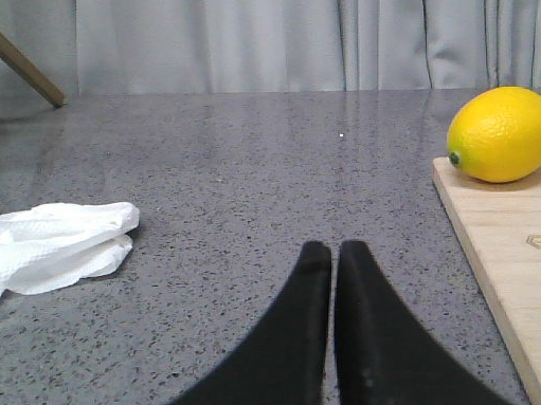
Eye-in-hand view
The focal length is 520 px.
Query: If a laser pointer's dot moved from the tissue at (51, 245) to the yellow lemon at (502, 134) on a screen displaying this picture, would it travel right or left?
a. left b. right
Result: b
Query: If a cloth were dragged sideways across the view toward the right, which would be the final one it met, the yellow lemon at (502, 134) or the tissue at (51, 245)?
a. the tissue b. the yellow lemon
Result: b
Query: Suppose the photo is turned upside down. Does the yellow lemon at (502, 134) end up nearer the bottom than the tissue at (51, 245)?
a. yes b. no
Result: a
